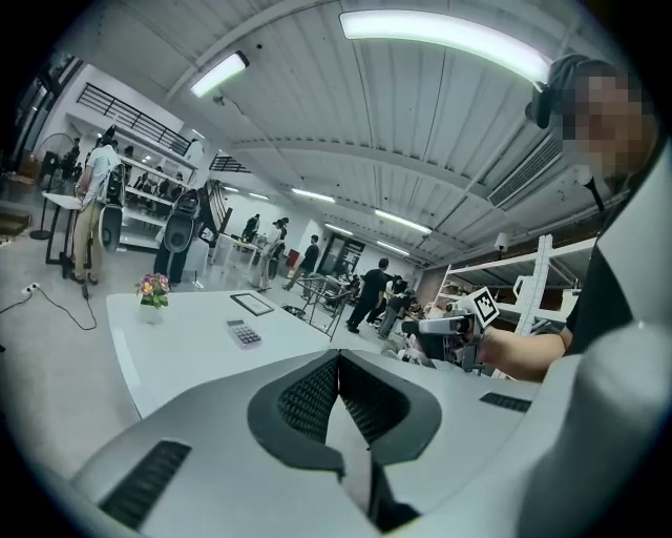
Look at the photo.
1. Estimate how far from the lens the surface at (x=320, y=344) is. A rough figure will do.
approximately 75 centimeters
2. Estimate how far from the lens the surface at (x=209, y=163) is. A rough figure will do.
approximately 269 centimeters
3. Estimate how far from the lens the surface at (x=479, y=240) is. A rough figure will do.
approximately 280 centimeters
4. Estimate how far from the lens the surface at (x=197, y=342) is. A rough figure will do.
approximately 38 centimeters
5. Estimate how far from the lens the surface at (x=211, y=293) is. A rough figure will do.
approximately 68 centimeters
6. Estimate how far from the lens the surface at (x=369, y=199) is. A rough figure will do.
approximately 361 centimeters
